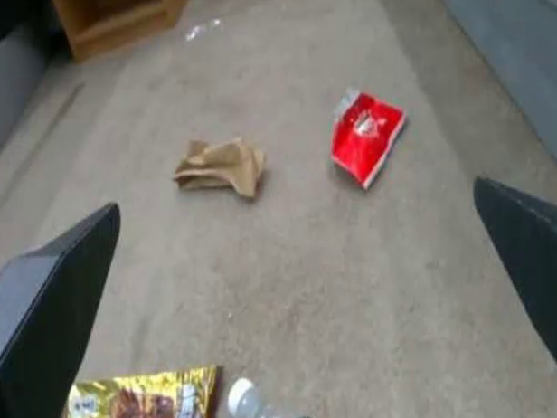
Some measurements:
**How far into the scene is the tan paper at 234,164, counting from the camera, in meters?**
about 0.765 meters

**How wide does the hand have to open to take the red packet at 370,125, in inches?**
about 3.7 inches

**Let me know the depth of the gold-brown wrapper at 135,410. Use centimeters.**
about 52.2 centimeters

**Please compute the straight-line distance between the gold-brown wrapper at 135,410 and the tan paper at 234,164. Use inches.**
about 13.3 inches

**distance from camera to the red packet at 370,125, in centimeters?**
about 73.2 centimeters

